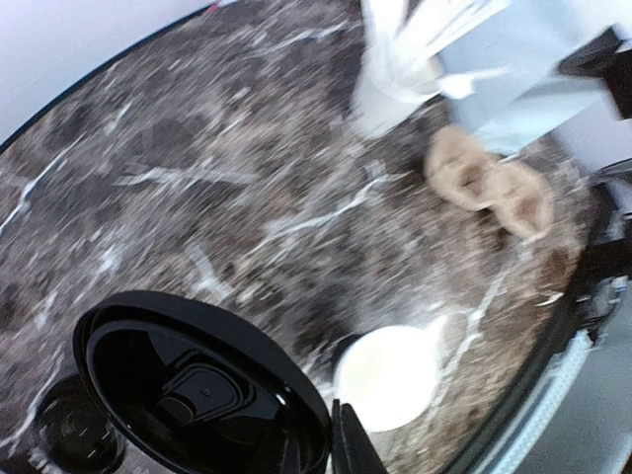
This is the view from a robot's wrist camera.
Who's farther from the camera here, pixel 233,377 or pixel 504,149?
Pixel 504,149 lies farther out.
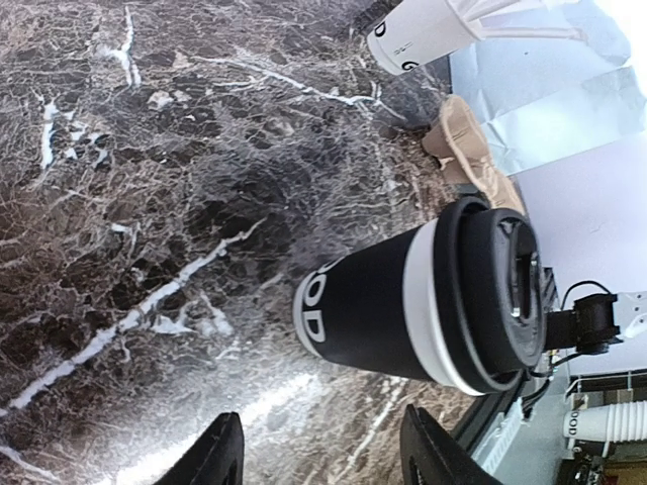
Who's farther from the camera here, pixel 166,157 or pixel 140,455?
Pixel 166,157 lies farther out.
